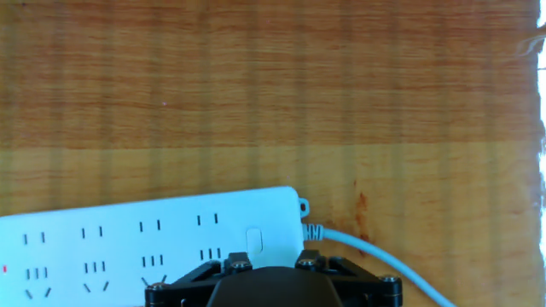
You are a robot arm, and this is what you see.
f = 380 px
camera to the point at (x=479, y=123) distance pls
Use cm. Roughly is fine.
Its depth is about 33 cm.
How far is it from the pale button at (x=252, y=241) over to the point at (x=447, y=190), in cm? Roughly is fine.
roughly 17 cm
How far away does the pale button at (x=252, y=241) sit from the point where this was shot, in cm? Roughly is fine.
Its depth is about 29 cm.
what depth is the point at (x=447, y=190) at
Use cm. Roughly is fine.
Close to 32 cm.
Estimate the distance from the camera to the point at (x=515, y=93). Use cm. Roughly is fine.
About 33 cm from the camera.
